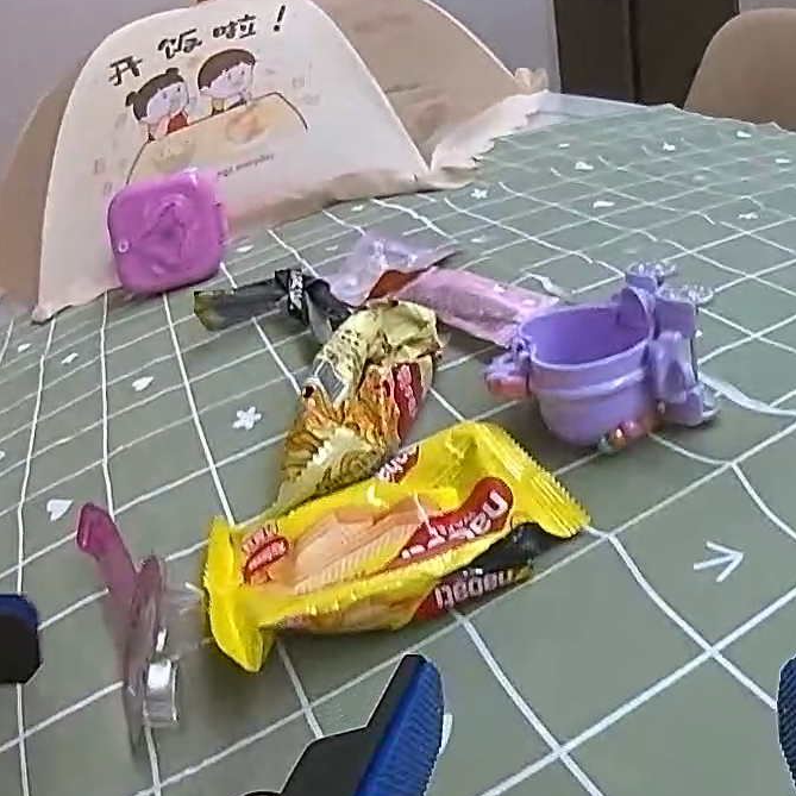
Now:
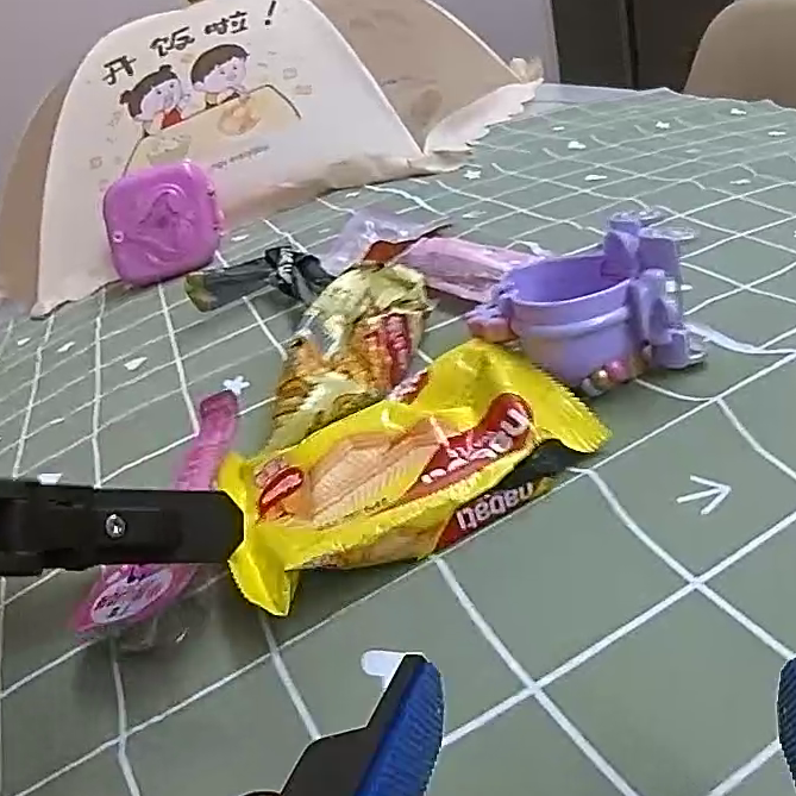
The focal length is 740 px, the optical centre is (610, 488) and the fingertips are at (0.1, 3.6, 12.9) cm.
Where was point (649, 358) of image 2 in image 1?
[663, 415]
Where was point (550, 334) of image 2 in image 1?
[567, 397]
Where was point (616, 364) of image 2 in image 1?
[632, 423]
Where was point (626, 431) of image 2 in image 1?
[638, 496]
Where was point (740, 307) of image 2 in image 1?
[751, 358]
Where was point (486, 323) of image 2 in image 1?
[504, 380]
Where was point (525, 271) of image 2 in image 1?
[541, 322]
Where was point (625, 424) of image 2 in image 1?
[637, 485]
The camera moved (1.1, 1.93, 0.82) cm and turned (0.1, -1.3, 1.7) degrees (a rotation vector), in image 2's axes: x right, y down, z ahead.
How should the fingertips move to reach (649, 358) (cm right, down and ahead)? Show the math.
In image 1: (663, 415)
Lens distortion: small
Corrected for the turn = (663, 415) rotated by (-0.1, 1.3, -1.7) degrees = (678, 414)
Shift in y = 414 - 358 = 56 px
Pixels from centre = 414 - 488 = -74 px
Depth = (focal length * move down - pixels from centre * move ahead) / shift = (740 * 1.93 - (-74) * 0.82) / 56 = (1428.2 - (-60.68)) / 56 = 1488.88 / 56 = 26.6 cm
Right of the camera = (x - centre x) * depth / focal length = (649 - 610) * 26.6 / 740 = 1.4 cm
Down from the camera = (y - centre y) * depth / focal length = (358 - 488) * 26.6 / 740 = -4.7 cm
From the fingertips = (right, down, depth) - fingertips = (1.4, -4.7, 26.6) - (0.1, 3.6, 12.9) = (1.3, -8.3, 13.7) cm
Between the fingers? no
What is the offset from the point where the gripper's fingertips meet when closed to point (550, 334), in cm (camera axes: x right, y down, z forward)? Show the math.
In image 1: (567, 397)
Lens distortion: small
Corrected for the turn = (567, 397) rotated by (-0.1, 1.3, -1.7) degrees = (581, 399)
Shift in y = 399 - 334 = 65 px
Pixels from centre = 399 - 488 = -89 px
Depth = (focal length * move down - pixels from centre * move ahead) / shift = (740 * 1.93 - (-89) * 0.82) / 65 = (1428.2 - (-72.98)) / 65 = 1501.18 / 65 = 23.1 cm
Right of the camera = (x - centre x) * depth / focal length = (550 - 610) * 23.1 / 740 = -1.9 cm
Down from the camera = (y - centre y) * depth / focal length = (334 - 488) * 23.1 / 740 = -4.8 cm
From the fingertips = (right, down, depth) - fingertips = (-1.9, -4.8, 23.1) - (0.1, 3.6, 12.9) = (-2.0, -8.4, 10.2) cm
Between the fingers? no
